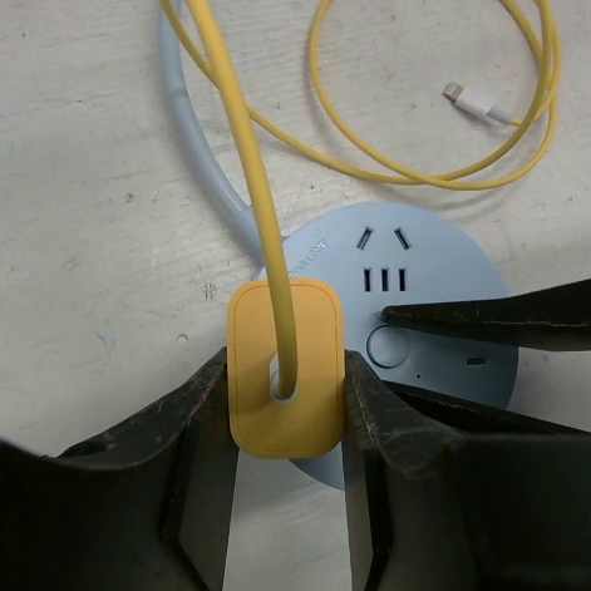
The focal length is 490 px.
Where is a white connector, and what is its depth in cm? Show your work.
Pixel: (474, 101)
Opposite edges: (445, 87), (511, 120)
Apparent span = sqrt((511 - 445)^2 + (120 - 87)^2) = 74 px
Physical span: about 3.2 cm
Depth = focal length * physical span / apparent span = 490 * 3.2 / 74 = 21.2 cm
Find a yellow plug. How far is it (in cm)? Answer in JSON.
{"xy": [299, 427], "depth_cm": 11.9}
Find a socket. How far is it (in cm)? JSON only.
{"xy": [385, 254], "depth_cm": 17.2}
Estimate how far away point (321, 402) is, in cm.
11.9
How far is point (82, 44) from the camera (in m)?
0.180
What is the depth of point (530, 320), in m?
0.129
